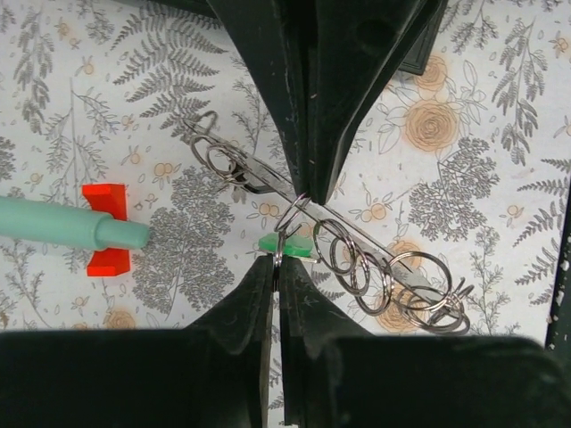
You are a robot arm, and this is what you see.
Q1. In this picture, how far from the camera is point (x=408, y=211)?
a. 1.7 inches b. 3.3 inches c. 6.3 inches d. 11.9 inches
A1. d.

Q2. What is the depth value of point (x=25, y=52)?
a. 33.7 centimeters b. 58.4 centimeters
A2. a.

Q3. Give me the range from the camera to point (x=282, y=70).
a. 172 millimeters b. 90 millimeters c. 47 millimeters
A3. b.

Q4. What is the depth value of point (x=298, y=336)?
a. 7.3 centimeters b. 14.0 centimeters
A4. a.

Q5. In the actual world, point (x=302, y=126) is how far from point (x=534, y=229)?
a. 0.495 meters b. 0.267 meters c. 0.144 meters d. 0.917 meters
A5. b.

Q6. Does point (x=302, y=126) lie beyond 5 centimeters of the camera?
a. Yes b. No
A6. a.

